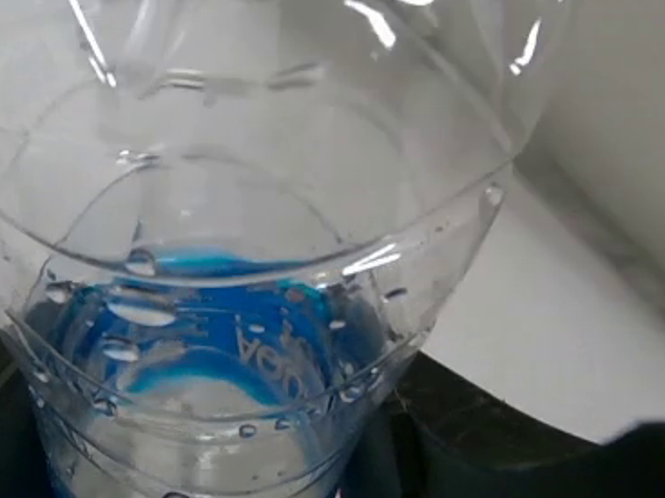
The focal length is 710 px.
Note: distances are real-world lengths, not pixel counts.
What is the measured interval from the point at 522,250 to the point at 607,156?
0.102 m

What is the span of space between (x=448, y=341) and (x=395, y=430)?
512mm

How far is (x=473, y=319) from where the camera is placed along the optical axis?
0.596 meters

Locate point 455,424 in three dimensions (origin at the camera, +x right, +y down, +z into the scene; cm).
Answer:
(1.3, 1.9, 8.2)

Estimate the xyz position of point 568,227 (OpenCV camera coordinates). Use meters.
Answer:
(0.205, -0.020, 0.659)

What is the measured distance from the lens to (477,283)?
1.947 feet

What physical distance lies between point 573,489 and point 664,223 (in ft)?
2.152

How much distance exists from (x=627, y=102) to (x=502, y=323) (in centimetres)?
21.3

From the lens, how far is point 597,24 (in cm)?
42.1

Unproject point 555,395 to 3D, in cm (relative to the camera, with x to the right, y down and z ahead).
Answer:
(19.8, 13.2, 67.7)

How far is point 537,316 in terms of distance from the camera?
64.6 centimetres

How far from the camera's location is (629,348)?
0.743m

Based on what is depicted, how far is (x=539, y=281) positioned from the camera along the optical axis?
642 millimetres

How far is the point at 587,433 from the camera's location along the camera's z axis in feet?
2.358

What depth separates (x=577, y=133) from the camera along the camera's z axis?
55.7cm

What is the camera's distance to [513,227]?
0.613m
